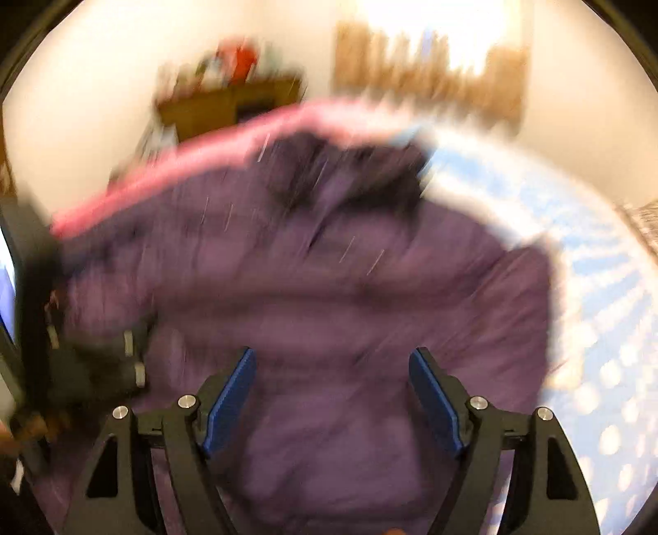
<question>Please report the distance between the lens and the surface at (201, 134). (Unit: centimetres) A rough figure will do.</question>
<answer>Looks like 118 cm.</answer>
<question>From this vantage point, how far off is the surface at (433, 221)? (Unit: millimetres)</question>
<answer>Roughly 230 mm from the viewpoint.</answer>
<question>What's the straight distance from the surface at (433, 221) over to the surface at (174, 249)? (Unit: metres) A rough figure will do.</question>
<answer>It comes to 0.25 m.</answer>
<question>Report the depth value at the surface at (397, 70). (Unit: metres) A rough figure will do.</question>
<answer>It's roughly 1.27 m from the lens.</answer>
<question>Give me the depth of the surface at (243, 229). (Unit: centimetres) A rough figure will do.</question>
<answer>23 cm, roughly.</answer>
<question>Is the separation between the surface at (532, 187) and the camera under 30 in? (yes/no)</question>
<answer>Yes</answer>
